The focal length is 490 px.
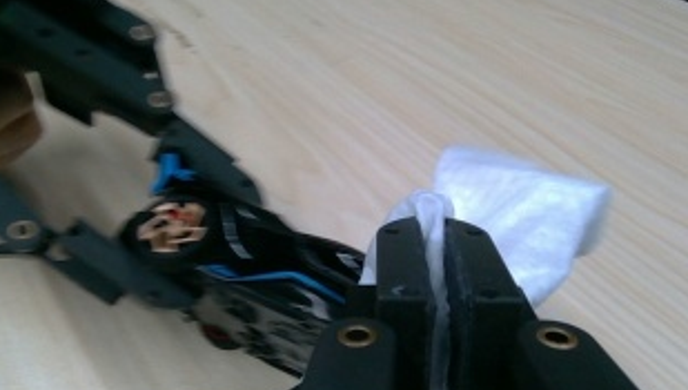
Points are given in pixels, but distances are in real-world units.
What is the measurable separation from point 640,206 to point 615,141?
0.048 metres

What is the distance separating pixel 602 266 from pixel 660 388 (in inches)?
2.14

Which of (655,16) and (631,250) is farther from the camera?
(655,16)

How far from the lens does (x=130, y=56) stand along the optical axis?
6.30 inches

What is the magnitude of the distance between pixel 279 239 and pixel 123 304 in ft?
0.298

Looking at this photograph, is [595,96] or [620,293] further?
[595,96]

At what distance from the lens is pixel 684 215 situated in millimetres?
220

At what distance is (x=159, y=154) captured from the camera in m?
0.150

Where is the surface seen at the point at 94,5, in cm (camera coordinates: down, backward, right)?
(-5.6, -15.3, -7.4)

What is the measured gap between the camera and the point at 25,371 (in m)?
0.173

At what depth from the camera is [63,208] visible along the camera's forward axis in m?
0.224

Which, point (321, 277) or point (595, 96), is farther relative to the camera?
point (595, 96)

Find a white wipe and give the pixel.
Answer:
(522,212)

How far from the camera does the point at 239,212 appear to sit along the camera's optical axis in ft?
0.465

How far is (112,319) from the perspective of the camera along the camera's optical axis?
0.186 meters

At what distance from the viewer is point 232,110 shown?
0.894ft

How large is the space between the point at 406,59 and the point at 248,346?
0.213 m

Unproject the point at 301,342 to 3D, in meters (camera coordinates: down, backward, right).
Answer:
(0.043, -0.140, -0.012)
